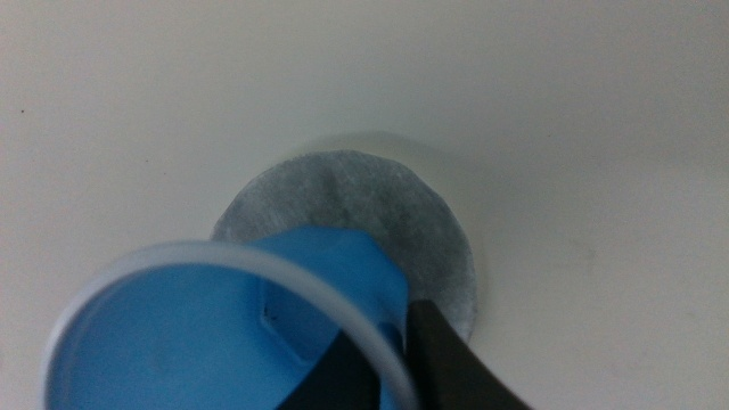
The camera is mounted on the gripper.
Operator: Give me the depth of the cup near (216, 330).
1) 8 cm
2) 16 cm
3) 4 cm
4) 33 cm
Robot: 2) 16 cm
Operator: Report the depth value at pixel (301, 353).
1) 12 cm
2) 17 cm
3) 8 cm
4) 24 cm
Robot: 2) 17 cm
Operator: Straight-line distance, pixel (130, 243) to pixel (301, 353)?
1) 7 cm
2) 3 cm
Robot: 1) 7 cm
